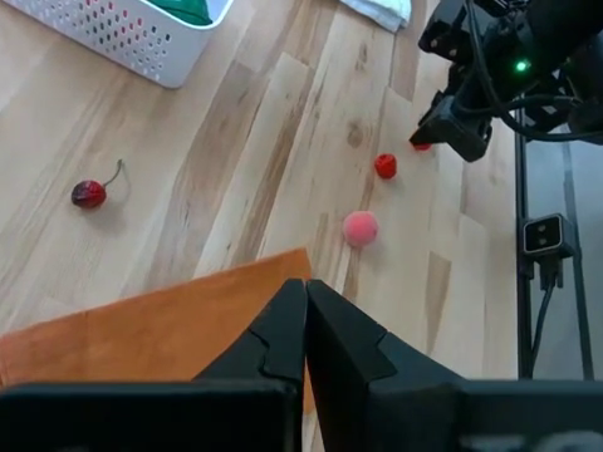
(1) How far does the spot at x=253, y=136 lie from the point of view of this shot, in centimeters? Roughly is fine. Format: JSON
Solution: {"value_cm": 38}
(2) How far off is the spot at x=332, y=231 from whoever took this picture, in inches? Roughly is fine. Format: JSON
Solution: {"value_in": 15}
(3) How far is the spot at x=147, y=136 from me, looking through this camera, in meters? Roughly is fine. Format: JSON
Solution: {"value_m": 0.33}
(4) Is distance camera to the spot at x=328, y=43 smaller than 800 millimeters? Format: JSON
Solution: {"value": true}
